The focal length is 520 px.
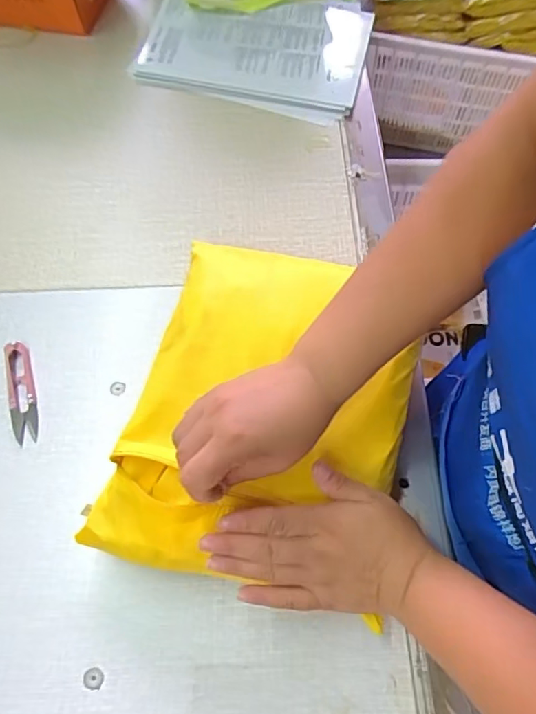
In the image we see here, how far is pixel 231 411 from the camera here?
0.341 meters

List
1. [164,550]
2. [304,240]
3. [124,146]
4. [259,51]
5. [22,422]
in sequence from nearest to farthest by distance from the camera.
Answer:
[164,550] → [22,422] → [304,240] → [124,146] → [259,51]

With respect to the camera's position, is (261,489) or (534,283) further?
(261,489)

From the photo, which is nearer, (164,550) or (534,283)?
(534,283)

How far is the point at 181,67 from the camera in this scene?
0.681 metres

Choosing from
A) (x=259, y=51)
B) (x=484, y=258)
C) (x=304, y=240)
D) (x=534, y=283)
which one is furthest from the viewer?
(x=259, y=51)

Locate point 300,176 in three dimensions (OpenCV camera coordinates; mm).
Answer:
(40, -217, 624)

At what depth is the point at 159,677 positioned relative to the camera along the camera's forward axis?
0.400 metres

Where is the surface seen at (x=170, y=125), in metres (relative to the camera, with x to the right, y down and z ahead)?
(-0.120, -0.289, 0.656)

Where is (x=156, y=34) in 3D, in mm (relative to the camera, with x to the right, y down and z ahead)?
(-151, -440, 719)

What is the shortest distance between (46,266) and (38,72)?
0.986 feet

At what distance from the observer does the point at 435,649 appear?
325 mm

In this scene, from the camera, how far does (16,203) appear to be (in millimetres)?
607

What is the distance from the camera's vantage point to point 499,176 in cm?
32.1

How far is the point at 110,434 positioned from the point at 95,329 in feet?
0.374

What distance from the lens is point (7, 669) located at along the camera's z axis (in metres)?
0.406

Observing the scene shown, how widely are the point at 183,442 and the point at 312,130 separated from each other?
47.4 cm

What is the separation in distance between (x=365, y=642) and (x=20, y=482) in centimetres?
32.2

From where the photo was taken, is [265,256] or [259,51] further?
[259,51]

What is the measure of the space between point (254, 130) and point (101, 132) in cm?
18.8

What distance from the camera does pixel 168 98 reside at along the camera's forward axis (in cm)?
68.0

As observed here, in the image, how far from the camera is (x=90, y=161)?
2.073ft

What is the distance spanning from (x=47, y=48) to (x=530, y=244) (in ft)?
2.399
